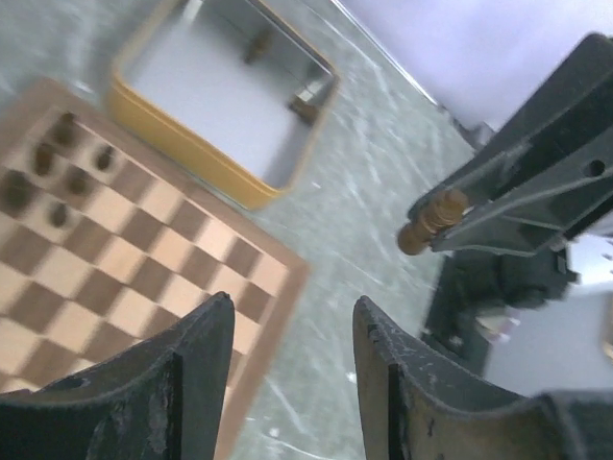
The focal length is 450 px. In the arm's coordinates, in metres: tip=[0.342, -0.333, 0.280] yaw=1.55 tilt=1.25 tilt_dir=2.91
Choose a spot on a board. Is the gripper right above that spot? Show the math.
Board: at (67, 244)
Where the gripper would land: (122, 350)
Error right in the picture ≈ -0.055 m
Error up in the picture ≈ 0.074 m
Picture right, in the arm's axes = (cos(yaw), sin(yaw)) = (cos(1.55), sin(1.55)) = (0.021, 1.000)
Picture up, in the arm's axes = (-sin(yaw), cos(yaw)) = (-1.000, 0.021)
Move = error right · picture right + error up · picture up = -0.055 · (0.021, 1.000) + 0.074 · (-1.000, 0.021) = (-0.075, -0.053) m
New position = tip + move = (0.342, -0.333) + (-0.075, -0.053) = (0.267, -0.386) m
Distance to move = √((-0.075)² + (-0.053)²) = 0.092 m
Lined up (within 0.02 m)? 0.092 ≥ 0.02, so no
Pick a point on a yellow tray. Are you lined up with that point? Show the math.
Yellow tray: at (224, 89)
Where the gripper would land: (122, 350)
Error right in the picture ≈ 0.065 m
Error up in the picture ≈ 0.273 m
Picture right, in the arm's axes = (cos(yaw), sin(yaw)) = (cos(1.55), sin(1.55)) = (0.021, 1.000)
Picture up, in the arm's axes = (-sin(yaw), cos(yaw)) = (-1.000, 0.021)
Move = error right · picture right + error up · picture up = 0.065 · (0.021, 1.000) + 0.273 · (-1.000, 0.021) = (-0.272, 0.071) m
New position = tip + move = (0.342, -0.333) + (-0.272, 0.071) = (0.070, -0.262) m
Distance to move = √((-0.272)² + 0.071²) = 0.281 m
Lined up (within 0.02 m)? 0.281 ≥ 0.02, so no
